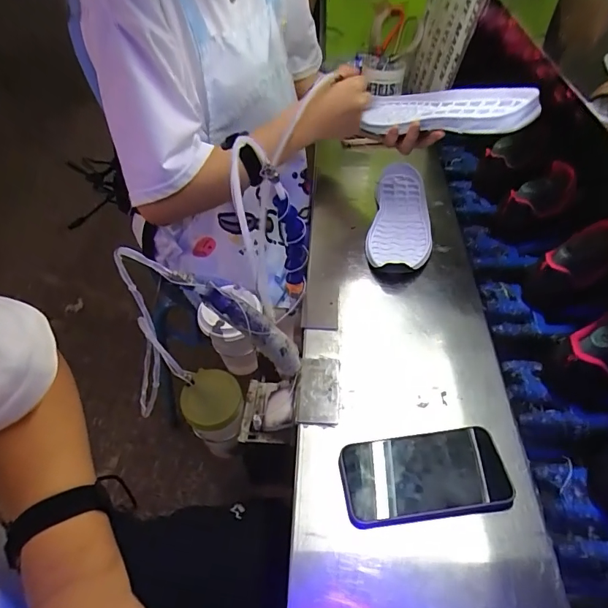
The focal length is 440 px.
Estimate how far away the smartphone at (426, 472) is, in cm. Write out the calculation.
Edges: (344, 489), (505, 469)
Real span across the line of sight ~ 16.4 cm
Apparent span = sqrt((505 - 344)**2 + (489 - 469)**2) = 162 px
Depth = focal length * real span / apparent span = 440 * 16.4 / 162 = 44.5 cm
